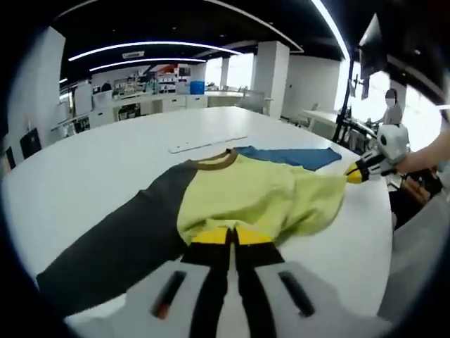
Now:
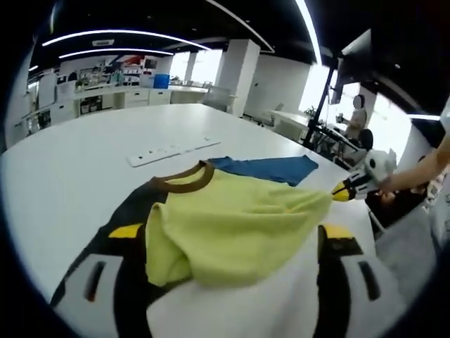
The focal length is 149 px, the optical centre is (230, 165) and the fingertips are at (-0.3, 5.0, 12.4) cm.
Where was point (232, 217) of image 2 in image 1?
[248, 191]
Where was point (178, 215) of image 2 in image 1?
[204, 187]
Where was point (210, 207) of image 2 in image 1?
[230, 180]
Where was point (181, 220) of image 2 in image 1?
[205, 190]
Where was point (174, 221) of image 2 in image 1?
[200, 191]
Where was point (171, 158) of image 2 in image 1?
[203, 147]
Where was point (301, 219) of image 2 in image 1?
[313, 196]
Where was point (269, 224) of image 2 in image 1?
[281, 199]
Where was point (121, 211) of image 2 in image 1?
[159, 181]
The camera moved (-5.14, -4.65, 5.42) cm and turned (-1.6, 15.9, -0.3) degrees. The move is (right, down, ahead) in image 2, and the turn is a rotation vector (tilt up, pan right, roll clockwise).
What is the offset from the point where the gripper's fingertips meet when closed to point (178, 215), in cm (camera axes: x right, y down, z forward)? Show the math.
In image 1: (204, 187)
Lens distortion: too large to triangulate
Estimated depth: about 18.4 cm
Right of the camera: about -7.0 cm
Down from the camera: about 6.8 cm
Offset = (right, down, depth) - fingertips = (-7.0, 6.8, 18.4) - (-0.3, 5.0, 12.4) = (-6.7, 1.8, 6.0) cm
Between the fingers? no
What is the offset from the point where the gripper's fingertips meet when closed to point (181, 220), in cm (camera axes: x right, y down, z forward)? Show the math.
In image 1: (205, 190)
Lens distortion: too large to triangulate
Estimated depth: about 18.0 cm
Right of the camera: about -6.6 cm
Down from the camera: about 7.3 cm
Offset = (right, down, depth) - fingertips = (-6.6, 7.3, 18.0) - (-0.3, 5.0, 12.4) = (-6.3, 2.3, 5.6) cm
Between the fingers? no
